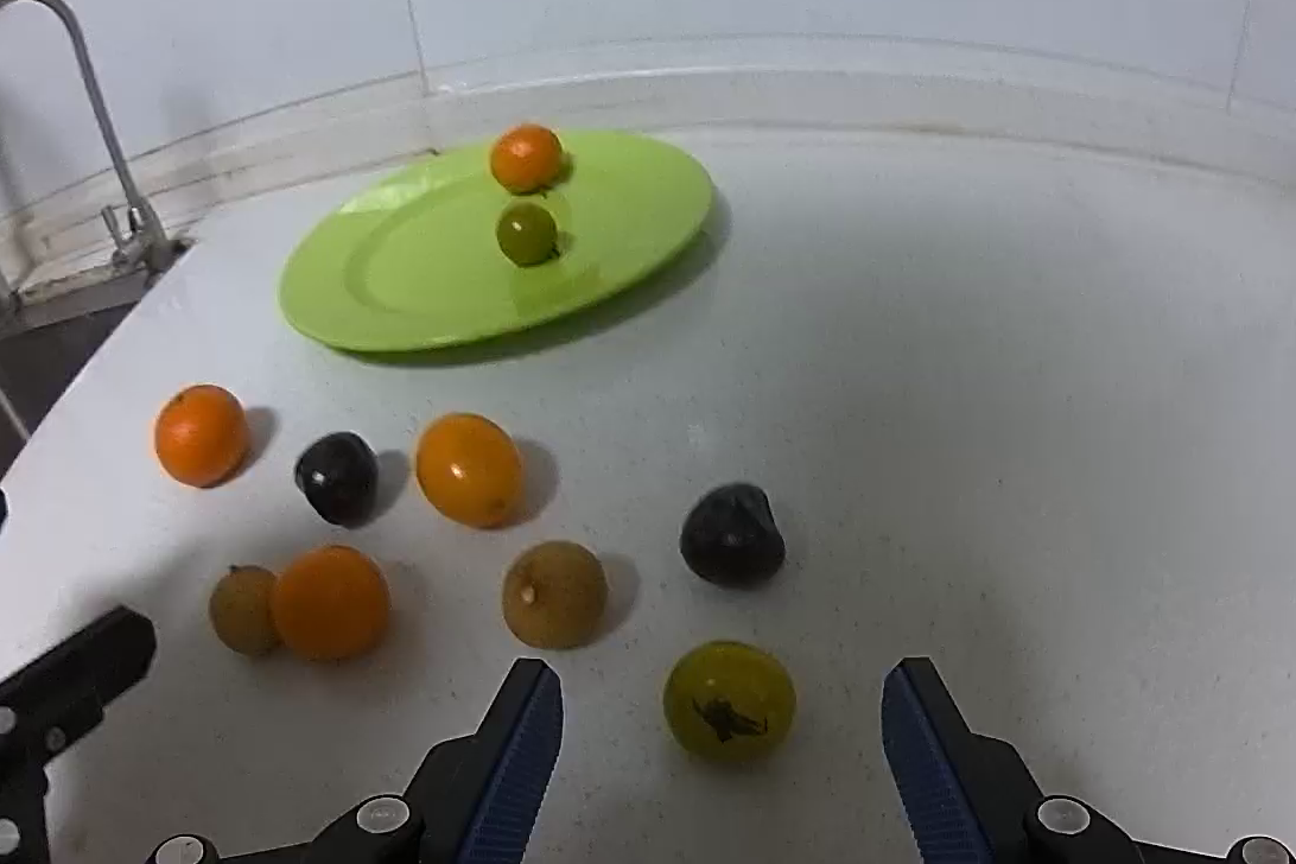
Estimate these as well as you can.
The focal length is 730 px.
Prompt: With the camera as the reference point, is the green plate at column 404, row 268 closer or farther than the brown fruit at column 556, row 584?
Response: Farther

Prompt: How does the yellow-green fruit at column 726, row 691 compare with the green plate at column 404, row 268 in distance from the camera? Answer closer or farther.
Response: Closer

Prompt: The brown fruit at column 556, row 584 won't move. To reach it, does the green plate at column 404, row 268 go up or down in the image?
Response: Down

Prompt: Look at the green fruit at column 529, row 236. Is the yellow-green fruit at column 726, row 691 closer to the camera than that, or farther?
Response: Closer

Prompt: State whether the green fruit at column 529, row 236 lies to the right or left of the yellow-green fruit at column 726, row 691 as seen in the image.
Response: Left

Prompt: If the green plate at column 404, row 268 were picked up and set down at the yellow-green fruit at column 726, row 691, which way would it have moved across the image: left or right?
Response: Right

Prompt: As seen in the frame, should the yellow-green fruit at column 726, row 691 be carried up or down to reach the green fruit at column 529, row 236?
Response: Up

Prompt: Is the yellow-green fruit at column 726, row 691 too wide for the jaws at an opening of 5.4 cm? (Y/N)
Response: N

